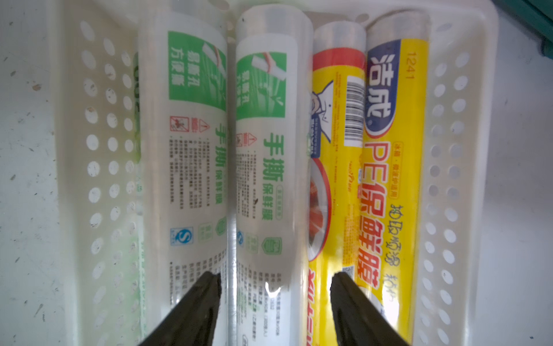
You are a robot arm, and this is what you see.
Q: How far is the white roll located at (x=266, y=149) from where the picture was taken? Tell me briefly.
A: 10.8 cm from the camera.
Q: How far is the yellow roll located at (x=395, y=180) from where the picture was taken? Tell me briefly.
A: 13.0 cm from the camera.
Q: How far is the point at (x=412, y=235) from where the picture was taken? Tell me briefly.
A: 13.1 cm from the camera.
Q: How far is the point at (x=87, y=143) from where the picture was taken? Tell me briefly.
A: 10.9 cm from the camera.
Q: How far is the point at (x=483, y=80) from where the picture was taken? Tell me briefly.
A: 12.8 cm from the camera.
